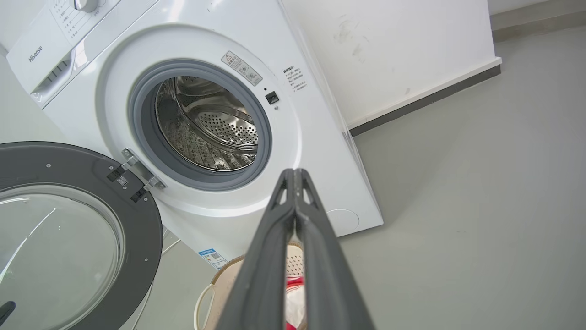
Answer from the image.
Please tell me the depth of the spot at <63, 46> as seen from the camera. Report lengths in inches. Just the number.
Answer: 17.1
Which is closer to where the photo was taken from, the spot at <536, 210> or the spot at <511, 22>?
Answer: spot at <536, 210>
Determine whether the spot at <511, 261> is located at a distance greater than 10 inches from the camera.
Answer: yes
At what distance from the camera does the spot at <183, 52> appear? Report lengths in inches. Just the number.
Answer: 17.1
